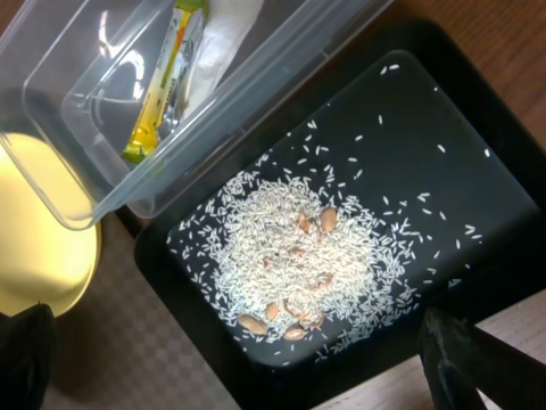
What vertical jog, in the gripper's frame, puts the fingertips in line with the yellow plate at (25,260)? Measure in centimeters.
Move 14.1 cm down.

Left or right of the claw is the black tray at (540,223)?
The answer is right.

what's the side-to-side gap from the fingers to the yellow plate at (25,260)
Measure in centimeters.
Should be 21.8 cm to the left.

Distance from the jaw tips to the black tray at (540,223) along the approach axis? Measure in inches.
5.9 in.

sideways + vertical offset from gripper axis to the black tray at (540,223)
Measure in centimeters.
It's 20.8 cm to the right and 4.4 cm down.

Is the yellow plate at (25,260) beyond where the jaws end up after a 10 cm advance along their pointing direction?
yes

